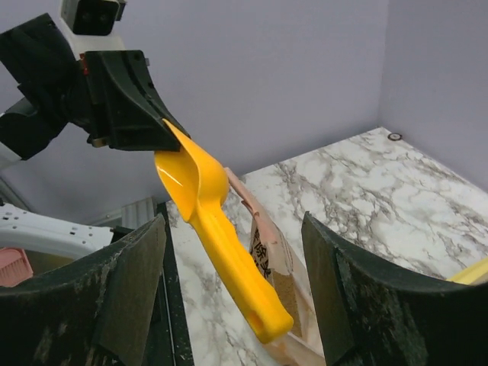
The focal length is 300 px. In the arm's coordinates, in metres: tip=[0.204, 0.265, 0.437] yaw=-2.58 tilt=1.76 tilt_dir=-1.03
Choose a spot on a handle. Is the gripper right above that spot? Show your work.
Handle: pixel (255, 296)
Spot straight below the gripper: (254, 299)
Gap right in the image ≈ 0.001 m
Gap up in the image ≈ 0.001 m
Image right, in the arm's axes = (cos(yaw), sin(yaw)) = (cos(-2.58), sin(-2.58)) = (-0.846, -0.533)
Image up, in the arm's axes = (-sin(yaw), cos(yaw)) = (0.533, -0.846)
Move = gap right · image right + gap up · image up = 0.001 · (-0.846, -0.533) + 0.001 · (0.533, -0.846) = (0.000, -0.001) m
New position = tip + move = (0.204, 0.265) + (0.000, -0.001) = (0.204, 0.264) m
Length of the move = √(0.000² + (-0.001)²) = 0.001 m
Lined up (within 0.02 m)? 0.001 < 0.02, so yes
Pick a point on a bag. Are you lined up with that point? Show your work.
Bag: pixel (299, 348)
Spot straight below the gripper: (254, 299)
Gap right in the image ≈ 0.025 m
Gap up in the image ≈ 0.046 m (measured in the arm's xy plane; from this camera angle, the point appears below the landing spot)
Image right, in the arm's axes = (cos(yaw), sin(yaw)) = (cos(-2.58), sin(-2.58)) = (-0.846, -0.533)
Image up, in the arm's axes = (-sin(yaw), cos(yaw)) = (0.533, -0.846)
Move = gap right · image right + gap up · image up = 0.025 · (-0.846, -0.533) + 0.046 · (0.533, -0.846) = (0.003, -0.052) m
New position = tip + move = (0.204, 0.265) + (0.003, -0.052) = (0.207, 0.213) m
Length of the move = √(0.003² + (-0.052)²) = 0.052 m
Lined up (within 0.02 m)? 0.052 ≥ 0.02, so no
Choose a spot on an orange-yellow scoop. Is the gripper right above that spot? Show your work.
Orange-yellow scoop: pixel (199, 203)
Spot straight below the gripper: (254, 299)
Gap right in the image ≈ -0.039 m
Gap up in the image ≈ 0.071 m
Image right, in the arm's axes = (cos(yaw), sin(yaw)) = (cos(-2.58), sin(-2.58)) = (-0.846, -0.533)
Image up, in the arm's axes = (-sin(yaw), cos(yaw)) = (0.533, -0.846)
Move = gap right · image right + gap up · image up = -0.039 · (-0.846, -0.533) + 0.071 · (0.533, -0.846) = (0.071, -0.039) m
New position = tip + move = (0.204, 0.265) + (0.071, -0.039) = (0.275, 0.226) m
Length of the move = √(0.071² + (-0.039)²) = 0.081 m
Lined up (within 0.02 m)? 0.081 ≥ 0.02, so no
